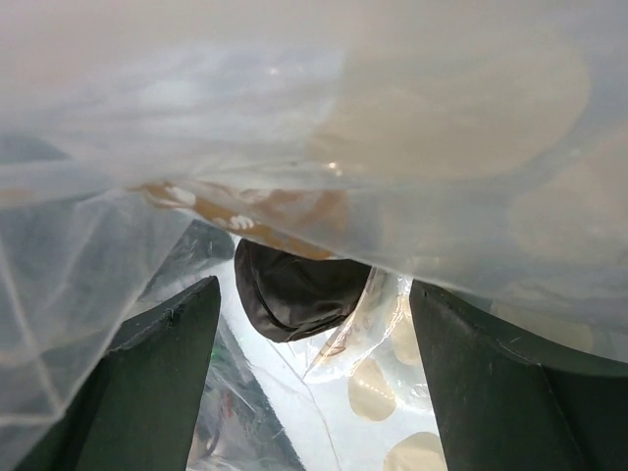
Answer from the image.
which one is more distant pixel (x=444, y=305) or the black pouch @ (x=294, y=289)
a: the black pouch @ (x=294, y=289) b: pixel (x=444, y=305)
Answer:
a: the black pouch @ (x=294, y=289)
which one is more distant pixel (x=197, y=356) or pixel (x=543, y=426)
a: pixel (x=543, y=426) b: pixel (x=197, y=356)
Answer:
b: pixel (x=197, y=356)
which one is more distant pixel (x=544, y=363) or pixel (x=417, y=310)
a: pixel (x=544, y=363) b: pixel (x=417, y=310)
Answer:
b: pixel (x=417, y=310)
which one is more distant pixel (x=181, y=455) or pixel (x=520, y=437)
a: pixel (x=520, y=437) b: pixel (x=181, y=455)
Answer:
b: pixel (x=181, y=455)
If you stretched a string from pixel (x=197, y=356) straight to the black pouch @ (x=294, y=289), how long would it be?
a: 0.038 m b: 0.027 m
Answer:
a: 0.038 m
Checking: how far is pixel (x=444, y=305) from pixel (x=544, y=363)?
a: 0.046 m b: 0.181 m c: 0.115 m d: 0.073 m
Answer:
a: 0.046 m
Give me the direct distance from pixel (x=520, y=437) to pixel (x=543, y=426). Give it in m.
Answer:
0.009 m.
